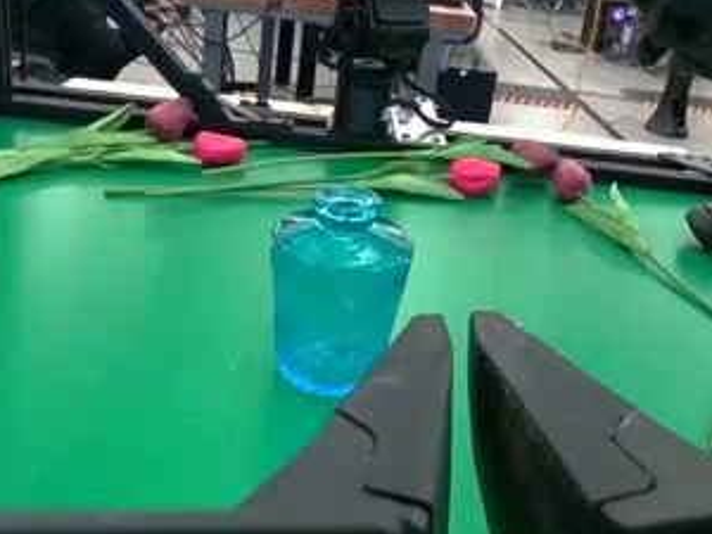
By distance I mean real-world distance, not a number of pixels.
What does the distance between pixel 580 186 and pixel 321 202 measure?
403 millimetres

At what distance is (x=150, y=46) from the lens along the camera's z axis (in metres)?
0.733

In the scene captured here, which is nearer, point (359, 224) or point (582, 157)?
point (359, 224)

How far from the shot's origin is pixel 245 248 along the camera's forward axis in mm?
540

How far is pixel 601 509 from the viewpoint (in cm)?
6.1

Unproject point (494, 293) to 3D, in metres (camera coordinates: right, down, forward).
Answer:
(0.095, 0.017, 0.521)

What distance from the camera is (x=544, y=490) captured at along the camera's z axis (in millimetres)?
73

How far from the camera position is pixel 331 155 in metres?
0.733

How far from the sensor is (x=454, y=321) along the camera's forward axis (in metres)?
0.477

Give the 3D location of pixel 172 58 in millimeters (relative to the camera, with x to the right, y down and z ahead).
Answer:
(-179, -205, 740)

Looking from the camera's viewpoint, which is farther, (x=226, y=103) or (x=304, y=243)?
(x=226, y=103)

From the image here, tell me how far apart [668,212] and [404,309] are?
34.7 centimetres

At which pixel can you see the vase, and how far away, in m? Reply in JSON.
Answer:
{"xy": [340, 297], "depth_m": 0.362}

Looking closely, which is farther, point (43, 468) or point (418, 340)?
point (43, 468)

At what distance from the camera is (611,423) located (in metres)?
0.074

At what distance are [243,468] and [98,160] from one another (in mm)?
400

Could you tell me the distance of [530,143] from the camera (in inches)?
29.88

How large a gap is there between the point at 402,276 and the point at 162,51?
47.1cm
